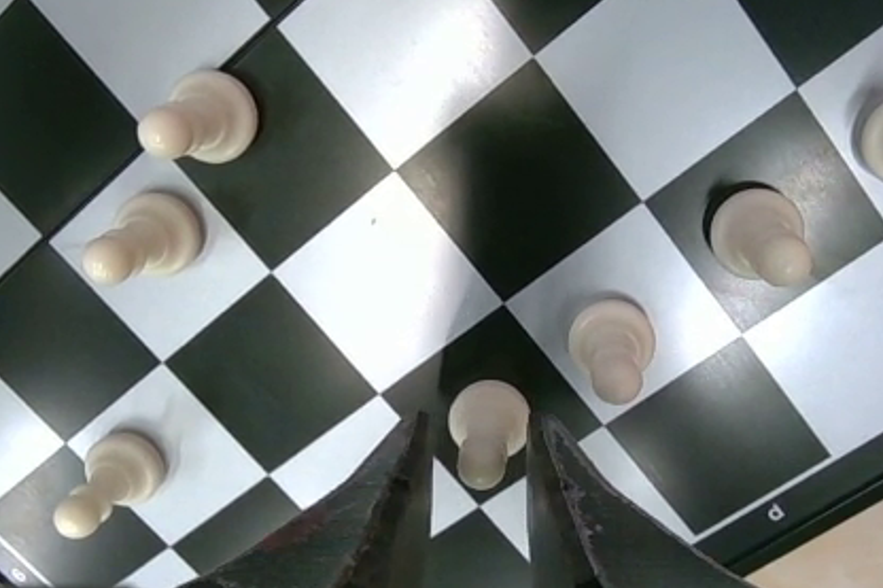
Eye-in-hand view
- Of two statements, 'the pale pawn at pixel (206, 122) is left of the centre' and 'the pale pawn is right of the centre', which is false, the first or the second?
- The second
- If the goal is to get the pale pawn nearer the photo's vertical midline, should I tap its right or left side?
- Left
